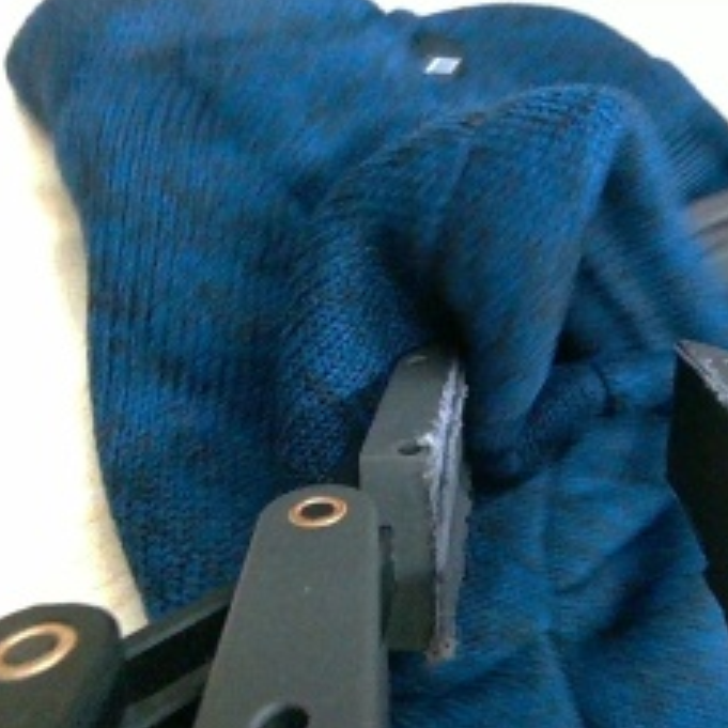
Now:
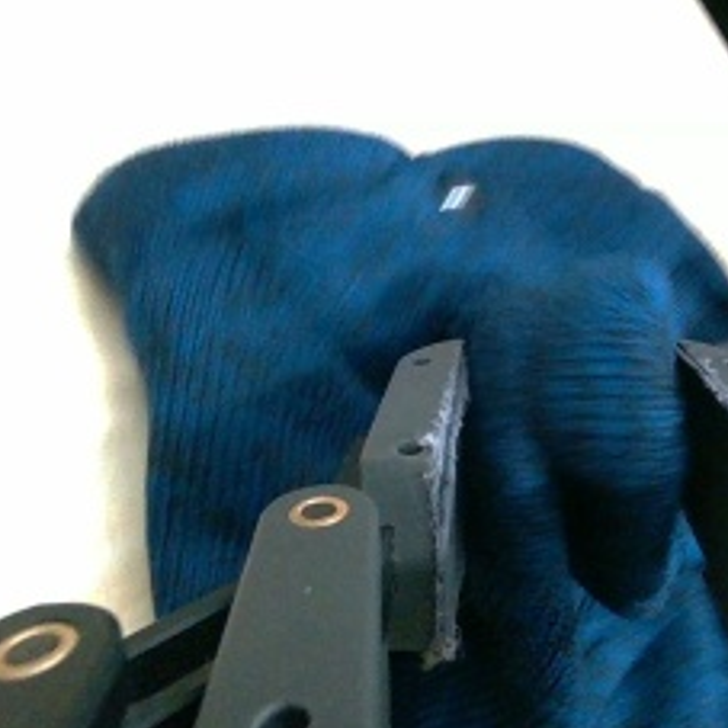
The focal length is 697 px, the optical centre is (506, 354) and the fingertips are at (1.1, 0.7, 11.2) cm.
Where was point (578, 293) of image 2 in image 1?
[628, 168]
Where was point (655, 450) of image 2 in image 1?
[716, 297]
